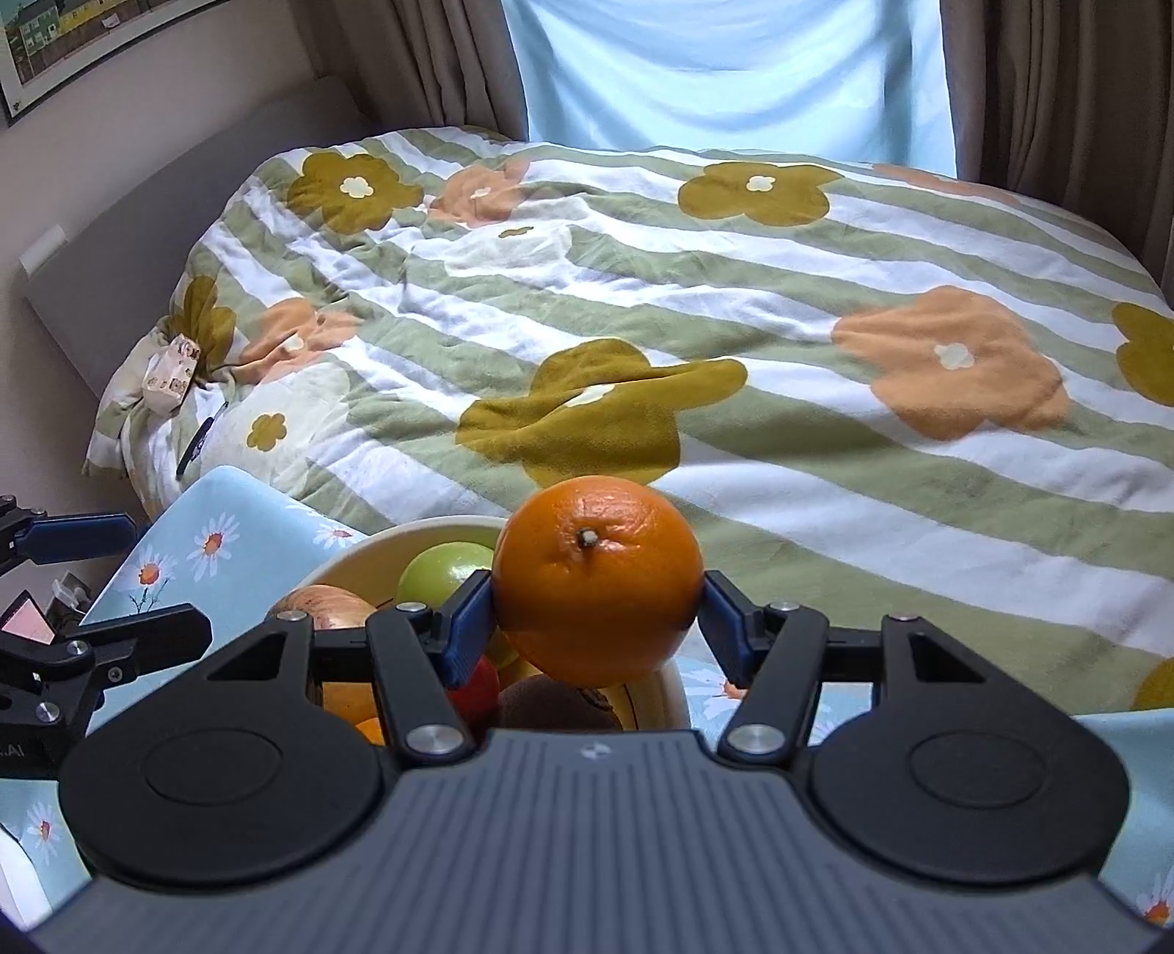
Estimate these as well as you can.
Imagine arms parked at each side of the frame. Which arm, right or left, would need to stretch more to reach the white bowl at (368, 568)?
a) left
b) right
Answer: b
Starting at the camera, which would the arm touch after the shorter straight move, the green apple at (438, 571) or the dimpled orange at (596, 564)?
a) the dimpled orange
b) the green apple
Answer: a
